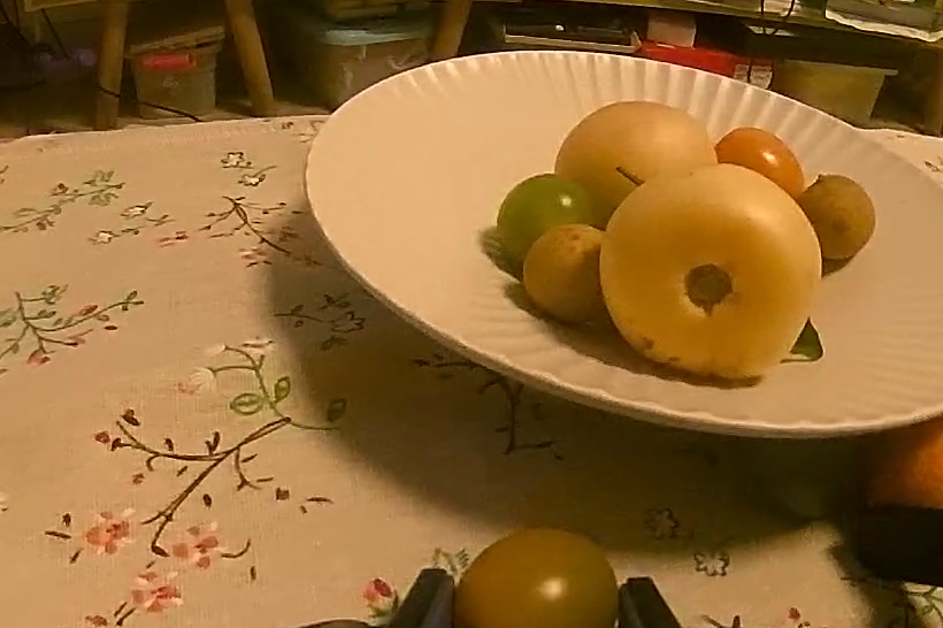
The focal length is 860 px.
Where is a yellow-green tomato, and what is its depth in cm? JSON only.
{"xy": [538, 604], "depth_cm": 14.4}
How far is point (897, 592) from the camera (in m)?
0.189
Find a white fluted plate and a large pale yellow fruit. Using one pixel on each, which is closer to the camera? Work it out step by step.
White fluted plate: pixel (411, 168), depth ≈ 25.4 cm
Large pale yellow fruit: pixel (711, 261), depth ≈ 18.3 cm
Depths: 18.3 < 25.4
Answer: large pale yellow fruit
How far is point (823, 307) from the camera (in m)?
0.252
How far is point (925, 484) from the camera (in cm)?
18.3
